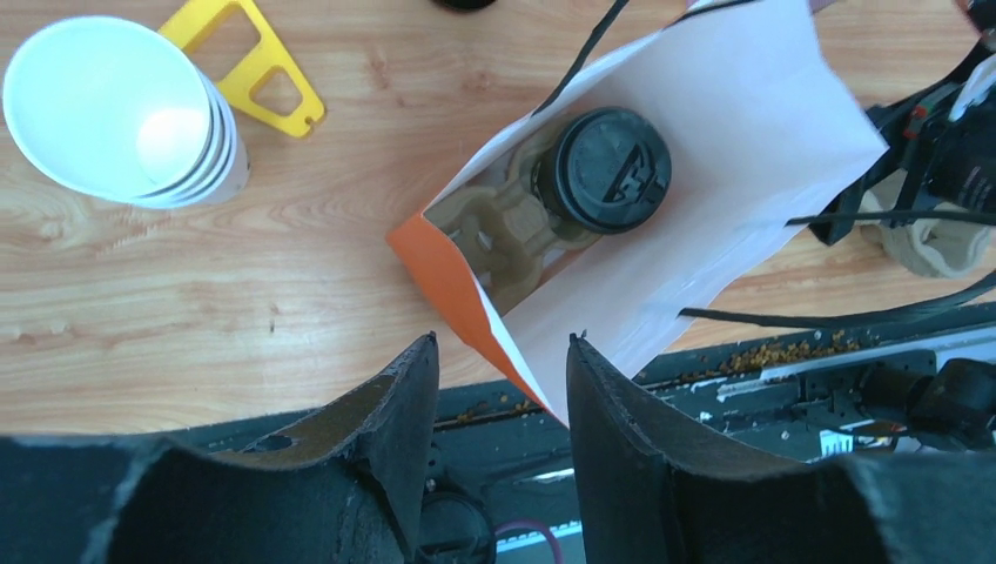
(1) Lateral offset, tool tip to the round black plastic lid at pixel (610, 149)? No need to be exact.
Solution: right: 3 in
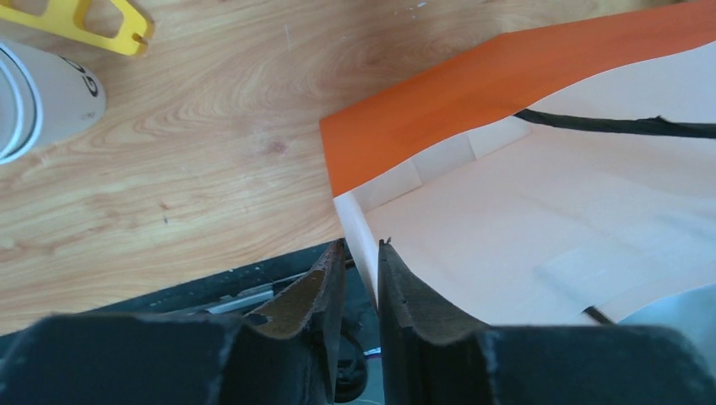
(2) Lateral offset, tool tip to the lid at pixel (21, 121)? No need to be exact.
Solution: left: 8 in
